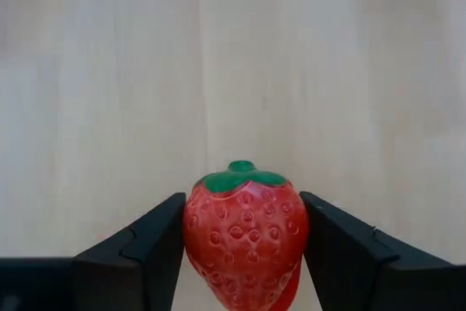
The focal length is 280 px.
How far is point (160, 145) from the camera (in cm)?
16.9
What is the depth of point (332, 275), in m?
0.079
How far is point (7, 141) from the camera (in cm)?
18.0
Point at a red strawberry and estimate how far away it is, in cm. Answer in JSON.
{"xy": [246, 238], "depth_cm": 8.7}
